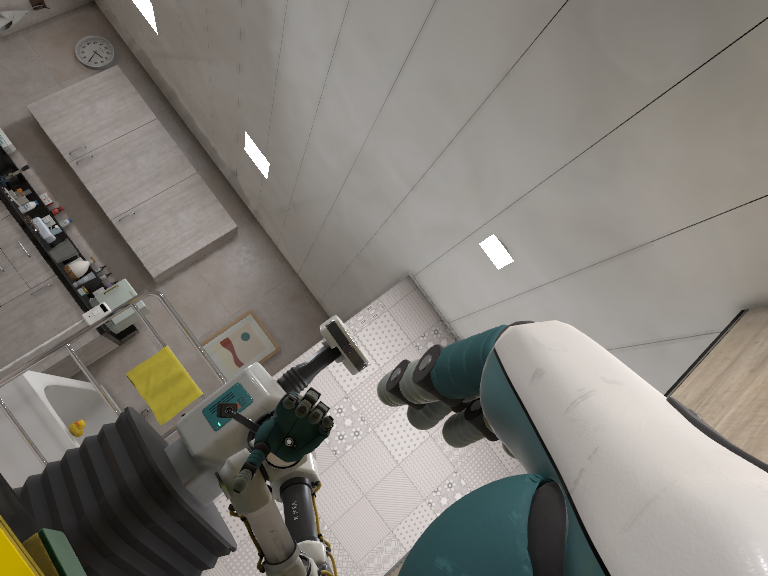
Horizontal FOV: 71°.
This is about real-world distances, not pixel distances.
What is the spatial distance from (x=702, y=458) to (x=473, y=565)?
4.0cm

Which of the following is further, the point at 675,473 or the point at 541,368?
the point at 541,368

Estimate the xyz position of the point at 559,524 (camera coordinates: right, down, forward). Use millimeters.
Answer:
(29, 38, 87)

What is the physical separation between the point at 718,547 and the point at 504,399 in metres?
0.06

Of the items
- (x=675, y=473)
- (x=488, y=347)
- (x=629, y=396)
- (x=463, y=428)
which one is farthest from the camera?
(x=463, y=428)

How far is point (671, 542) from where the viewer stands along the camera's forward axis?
0.07m

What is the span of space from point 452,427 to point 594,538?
14.6 cm

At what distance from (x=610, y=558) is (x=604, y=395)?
0.109 feet

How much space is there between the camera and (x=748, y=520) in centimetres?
6.7

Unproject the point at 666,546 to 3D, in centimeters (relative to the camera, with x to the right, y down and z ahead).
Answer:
(3.7, 3.4, 7.0)

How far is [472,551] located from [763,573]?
4.3cm

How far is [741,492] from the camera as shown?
72mm

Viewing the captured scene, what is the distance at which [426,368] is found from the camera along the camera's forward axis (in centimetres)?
17.9

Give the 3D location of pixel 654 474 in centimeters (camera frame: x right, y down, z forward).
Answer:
(3.9, 2.7, 7.8)

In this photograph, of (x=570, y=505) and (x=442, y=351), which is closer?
(x=570, y=505)

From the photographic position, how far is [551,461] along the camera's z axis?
96mm

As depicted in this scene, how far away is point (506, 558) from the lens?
8.8 cm

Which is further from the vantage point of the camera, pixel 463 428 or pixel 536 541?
pixel 463 428

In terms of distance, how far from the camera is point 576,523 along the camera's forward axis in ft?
0.27

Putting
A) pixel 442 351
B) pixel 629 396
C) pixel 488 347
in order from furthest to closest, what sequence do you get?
pixel 442 351 → pixel 488 347 → pixel 629 396

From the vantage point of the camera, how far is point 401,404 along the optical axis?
0.21 metres

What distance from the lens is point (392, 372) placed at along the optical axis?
211mm

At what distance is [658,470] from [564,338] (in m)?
0.05
